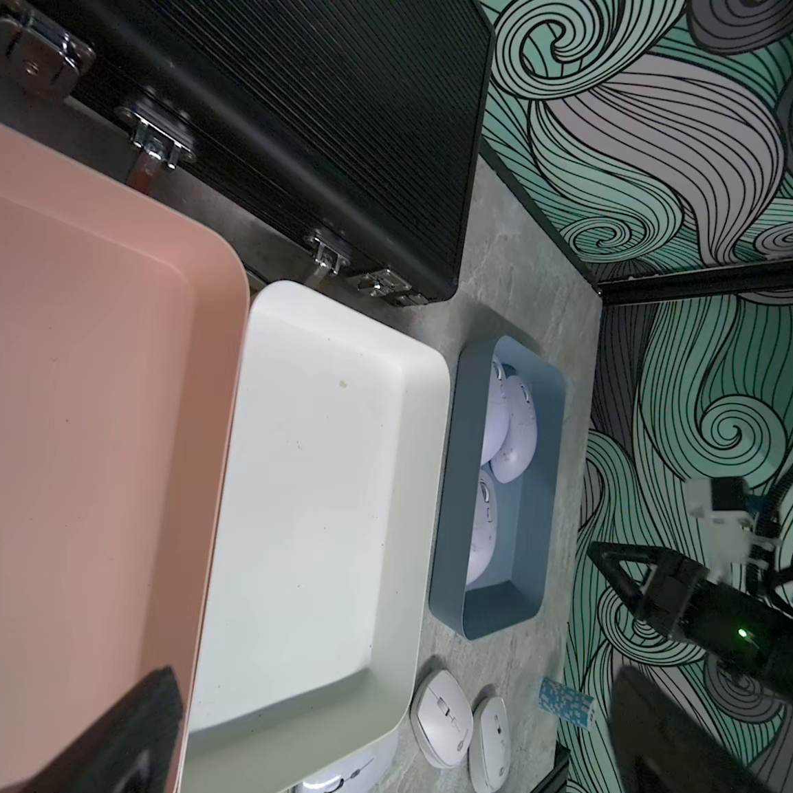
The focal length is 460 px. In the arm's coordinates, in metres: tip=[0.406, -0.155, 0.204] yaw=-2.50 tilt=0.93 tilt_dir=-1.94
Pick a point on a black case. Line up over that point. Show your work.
Black case: at (329, 95)
Where the gripper would land: (91, 526)
Offset right in the picture ~ 0.091 m
Offset up in the picture ~ 0.203 m
Picture right, in the arm's axes = (cos(yaw), sin(yaw)) = (cos(-2.50), sin(-2.50)) = (-0.801, -0.598)
Picture up, in the arm's axes = (-sin(yaw), cos(yaw)) = (0.598, -0.801)
Move = offset right * picture right + offset up * picture up = 0.091 * (-0.801, -0.598) + 0.203 * (0.598, -0.801) = (0.049, -0.217) m
Target = tip + move = (0.406, -0.155) + (0.049, -0.217) = (0.455, -0.372) m
Length of the move = sqrt(0.049**2 + (-0.217)**2) = 0.222 m
Already lined up (within 0.02 m)? 0.222 >= 0.02, so no
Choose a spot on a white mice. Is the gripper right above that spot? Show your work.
White mice: at (439, 709)
Where the gripper would land: (91, 526)
Offset right in the picture ~ 0.275 m
Offset up in the picture ~ -0.210 m
Picture right, in the arm's axes = (cos(yaw), sin(yaw)) = (cos(-2.50), sin(-2.50)) = (-0.801, -0.598)
Picture up, in the arm's axes = (-sin(yaw), cos(yaw)) = (0.598, -0.801)
Move = offset right * picture right + offset up * picture up = 0.275 * (-0.801, -0.598) + (-0.210) * (0.598, -0.801) = (-0.346, 0.004) m
Target = tip + move = (0.406, -0.155) + (-0.346, 0.004) = (0.060, -0.151) m
Length of the move = sqrt((-0.346)**2 + 0.004**2) = 0.346 m
Lined up (within 0.02 m)? 0.346 >= 0.02, so no
